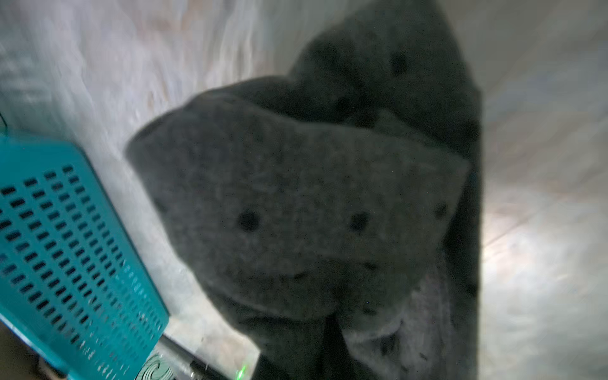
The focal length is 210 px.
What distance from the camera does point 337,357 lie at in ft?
0.21

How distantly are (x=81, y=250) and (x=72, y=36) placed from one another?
183mm

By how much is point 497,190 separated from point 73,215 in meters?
0.32

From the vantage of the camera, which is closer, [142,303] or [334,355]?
[334,355]

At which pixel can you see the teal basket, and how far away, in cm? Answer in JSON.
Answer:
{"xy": [66, 246], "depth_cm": 20.1}

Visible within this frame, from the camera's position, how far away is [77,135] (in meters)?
0.21

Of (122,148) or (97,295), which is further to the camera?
(97,295)

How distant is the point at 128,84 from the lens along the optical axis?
140mm

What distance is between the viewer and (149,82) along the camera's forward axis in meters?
0.13

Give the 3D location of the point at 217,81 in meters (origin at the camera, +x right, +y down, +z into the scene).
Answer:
(-0.042, -0.051, 0.106)

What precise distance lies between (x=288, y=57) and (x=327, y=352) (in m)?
0.10

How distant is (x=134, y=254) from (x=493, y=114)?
1.138ft

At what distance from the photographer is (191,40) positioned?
10.2 centimetres

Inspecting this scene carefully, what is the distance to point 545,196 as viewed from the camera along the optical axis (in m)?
0.07

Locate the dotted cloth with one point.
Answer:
(296, 203)

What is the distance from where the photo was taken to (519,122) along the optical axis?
6.3 cm

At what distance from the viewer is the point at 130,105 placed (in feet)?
0.49

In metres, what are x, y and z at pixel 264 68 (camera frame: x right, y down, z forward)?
(-0.016, -0.049, 0.091)

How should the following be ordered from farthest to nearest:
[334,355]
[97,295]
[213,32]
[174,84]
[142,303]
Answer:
[142,303] > [97,295] > [174,84] > [213,32] > [334,355]
